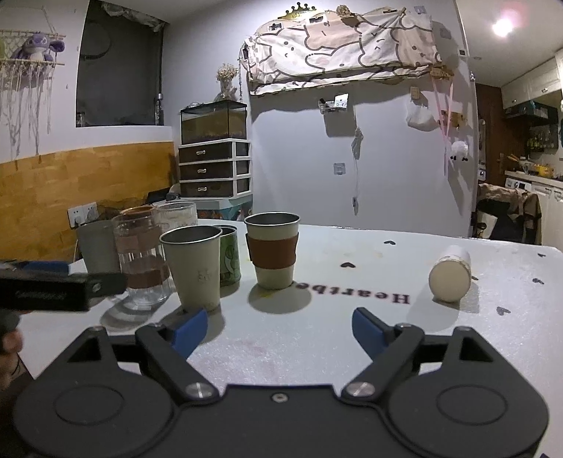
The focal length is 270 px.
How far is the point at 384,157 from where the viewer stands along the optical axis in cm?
118.9

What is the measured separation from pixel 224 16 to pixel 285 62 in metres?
0.594

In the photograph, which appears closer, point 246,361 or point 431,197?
point 246,361

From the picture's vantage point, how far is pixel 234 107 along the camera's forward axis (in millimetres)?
1276

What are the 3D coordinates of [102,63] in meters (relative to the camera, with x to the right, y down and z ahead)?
(-1.000, -0.950, 1.088)

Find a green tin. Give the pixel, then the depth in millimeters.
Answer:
(229, 260), 425 millimeters

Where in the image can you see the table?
(345, 319)

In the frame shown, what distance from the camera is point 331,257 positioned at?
534 mm

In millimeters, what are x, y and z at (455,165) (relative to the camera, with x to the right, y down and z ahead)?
(796, -304, 1054)

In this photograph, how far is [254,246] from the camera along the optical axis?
0.396 m

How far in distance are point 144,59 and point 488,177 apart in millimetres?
3534

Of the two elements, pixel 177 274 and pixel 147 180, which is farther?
pixel 147 180

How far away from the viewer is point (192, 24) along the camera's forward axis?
1.368 m

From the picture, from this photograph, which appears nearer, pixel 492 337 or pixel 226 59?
pixel 492 337

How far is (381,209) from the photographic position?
125.2 centimetres

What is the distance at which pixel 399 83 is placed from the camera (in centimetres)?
106.3

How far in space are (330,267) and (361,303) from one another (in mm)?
133

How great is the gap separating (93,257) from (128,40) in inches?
63.90

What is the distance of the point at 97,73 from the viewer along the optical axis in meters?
1.075
